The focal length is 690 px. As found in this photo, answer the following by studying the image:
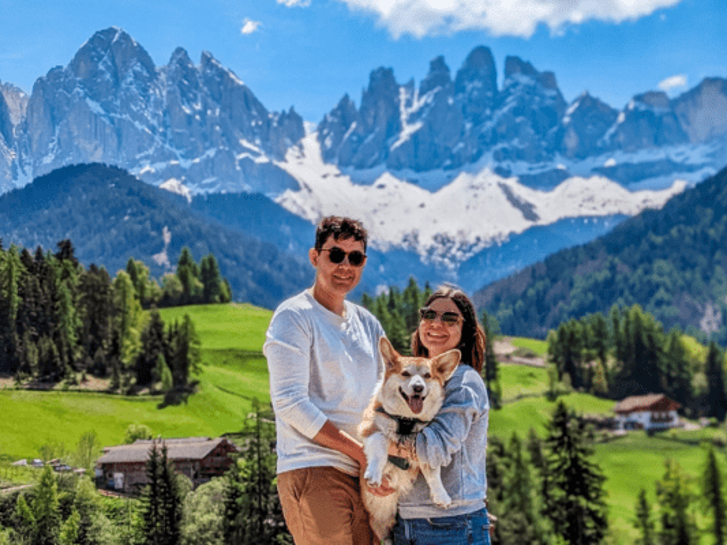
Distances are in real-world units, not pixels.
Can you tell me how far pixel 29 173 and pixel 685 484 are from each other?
68959 mm

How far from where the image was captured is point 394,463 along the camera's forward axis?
7.04 metres

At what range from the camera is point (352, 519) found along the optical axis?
7.39 metres

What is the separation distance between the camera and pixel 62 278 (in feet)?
176

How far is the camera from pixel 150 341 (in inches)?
2589

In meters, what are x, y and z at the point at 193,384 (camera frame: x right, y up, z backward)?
(-17.47, -11.54, -70.51)

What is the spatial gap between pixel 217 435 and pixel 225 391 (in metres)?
13.6

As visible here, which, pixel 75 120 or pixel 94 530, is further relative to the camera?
pixel 75 120

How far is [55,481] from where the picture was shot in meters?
37.9

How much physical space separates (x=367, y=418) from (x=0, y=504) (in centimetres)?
3425

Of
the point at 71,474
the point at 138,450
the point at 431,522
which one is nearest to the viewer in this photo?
the point at 431,522

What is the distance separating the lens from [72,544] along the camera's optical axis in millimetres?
35549

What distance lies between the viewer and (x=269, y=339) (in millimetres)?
7434

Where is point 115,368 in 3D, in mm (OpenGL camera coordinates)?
(-20062, -7776, -55597)

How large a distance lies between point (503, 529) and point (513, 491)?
6.58m

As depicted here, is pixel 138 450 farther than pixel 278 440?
Yes

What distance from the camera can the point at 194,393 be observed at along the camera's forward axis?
6876cm

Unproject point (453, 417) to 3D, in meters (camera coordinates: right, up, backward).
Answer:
(0.93, -1.50, -7.12)

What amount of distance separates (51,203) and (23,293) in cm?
1432

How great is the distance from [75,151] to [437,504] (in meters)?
52.5

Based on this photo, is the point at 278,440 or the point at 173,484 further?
the point at 173,484

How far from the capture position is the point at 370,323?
8414 mm

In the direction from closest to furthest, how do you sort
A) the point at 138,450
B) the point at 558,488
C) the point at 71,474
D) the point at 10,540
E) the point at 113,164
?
the point at 10,540, the point at 71,474, the point at 138,450, the point at 558,488, the point at 113,164
